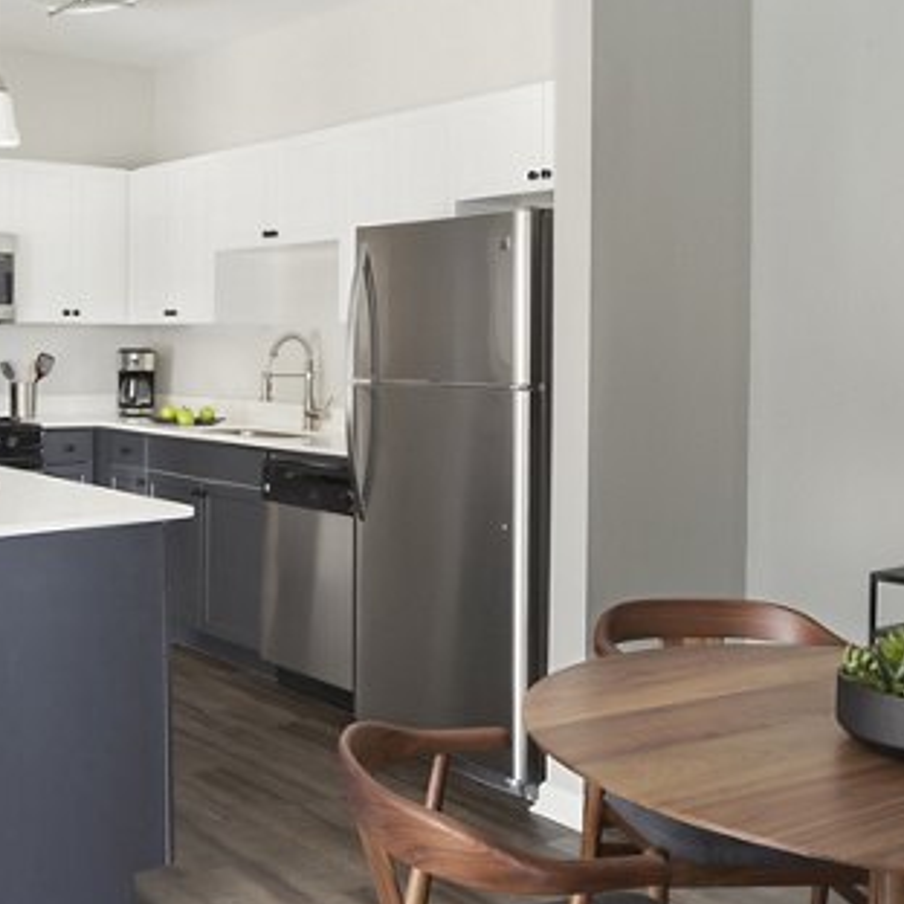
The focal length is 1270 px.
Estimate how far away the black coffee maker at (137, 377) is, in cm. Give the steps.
Endpoints: (137, 346), (137, 416)
Actual span ~ 35.7 cm
Span in the image = 416 - 346 = 70 px
Depth = focal length * actual span / span in the image = 1270 * 35.7 / 70 = 647.7 cm
